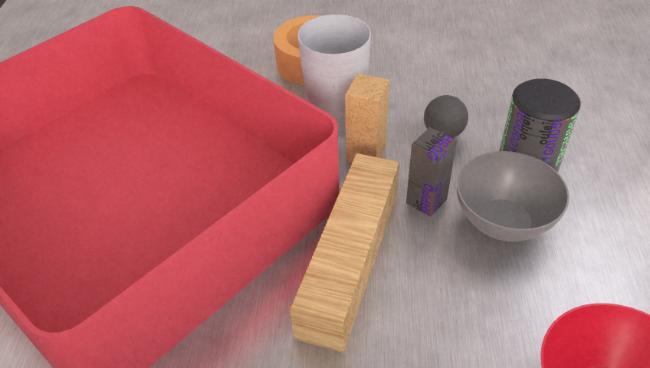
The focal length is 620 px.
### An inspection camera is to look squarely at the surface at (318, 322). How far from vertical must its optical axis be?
Around 90°.

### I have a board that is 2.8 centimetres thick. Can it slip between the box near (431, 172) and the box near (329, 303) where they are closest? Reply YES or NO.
NO.

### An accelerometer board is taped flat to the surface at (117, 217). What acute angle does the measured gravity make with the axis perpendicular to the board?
Around 0°.

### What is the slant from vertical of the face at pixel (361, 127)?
Around 0°.

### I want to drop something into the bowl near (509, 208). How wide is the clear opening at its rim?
Around 11.5 centimetres.

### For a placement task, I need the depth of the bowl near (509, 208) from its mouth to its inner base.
Around 5.1 centimetres.

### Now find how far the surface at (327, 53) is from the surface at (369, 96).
Around 13.6 centimetres.

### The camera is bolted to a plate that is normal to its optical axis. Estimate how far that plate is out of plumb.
Around 46°.

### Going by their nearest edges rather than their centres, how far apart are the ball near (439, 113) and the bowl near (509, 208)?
Around 7.4 centimetres.

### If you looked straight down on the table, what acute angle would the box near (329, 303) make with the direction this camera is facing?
Around 20°.

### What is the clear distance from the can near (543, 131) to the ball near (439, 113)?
Around 5.0 centimetres.

